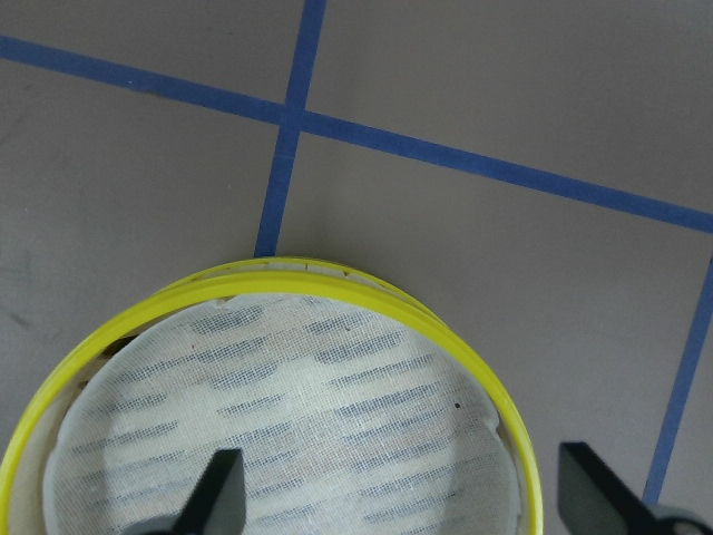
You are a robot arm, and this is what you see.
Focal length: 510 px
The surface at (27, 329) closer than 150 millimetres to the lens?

No

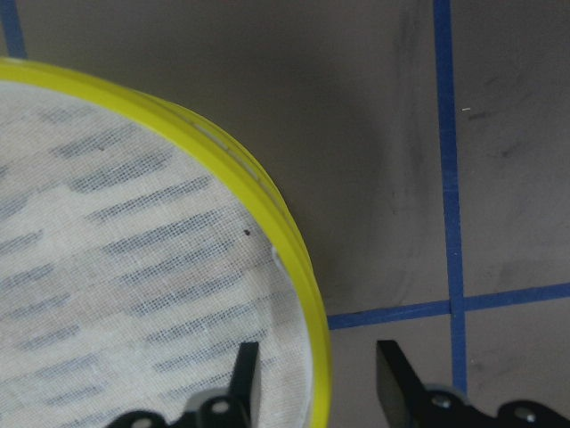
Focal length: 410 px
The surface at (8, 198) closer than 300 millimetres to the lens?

Yes

